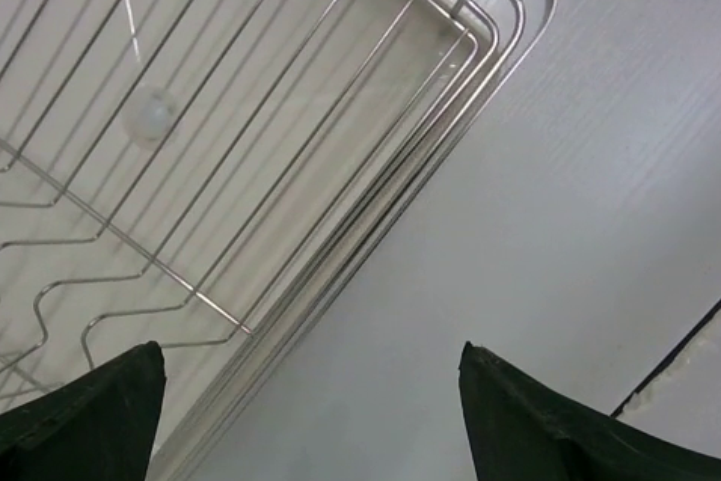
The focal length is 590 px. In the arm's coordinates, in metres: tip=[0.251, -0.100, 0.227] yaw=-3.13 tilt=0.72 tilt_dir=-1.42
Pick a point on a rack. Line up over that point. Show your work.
Rack: pixel (130, 133)
Going straight down, the gripper lands at: (366, 259)
Gap right in the picture ≈ -0.137 m
Gap up in the picture ≈ 0.077 m
Picture right, in the arm's axes = (cos(yaw), sin(yaw)) = (cos(-3.13), sin(-3.13)) = (-1.000, -0.012)
Picture up, in the arm's axes = (-sin(yaw), cos(yaw)) = (0.012, -1.000)
Move = gap right · picture right + gap up · picture up = -0.137 · (-1.000, -0.012) + 0.077 · (0.012, -1.000) = (0.138, -0.075) m
Goal = tip + move = (0.251, -0.100) + (0.138, -0.075) = (0.389, -0.175) m
Length of the move = √(0.138² + (-0.075)²) = 0.157 m
Lined up before moving (within 0.02 m)? 0.157 ≥ 0.02, so no
